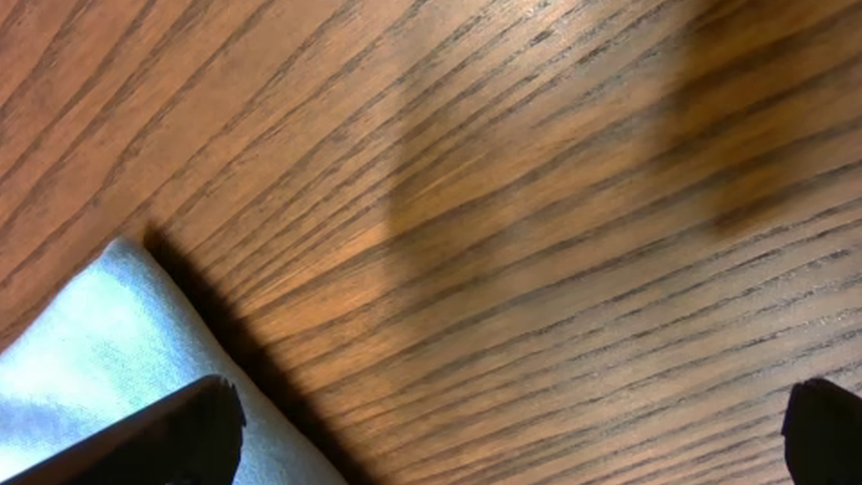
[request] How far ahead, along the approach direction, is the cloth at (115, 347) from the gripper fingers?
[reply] 46 millimetres
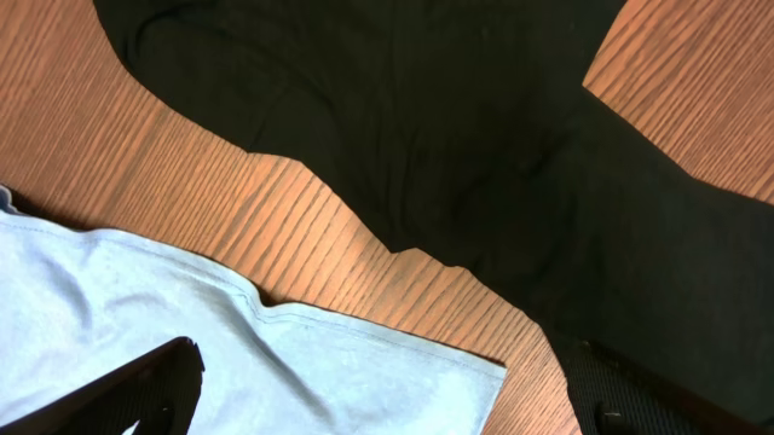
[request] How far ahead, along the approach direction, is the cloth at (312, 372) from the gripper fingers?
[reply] 142 millimetres
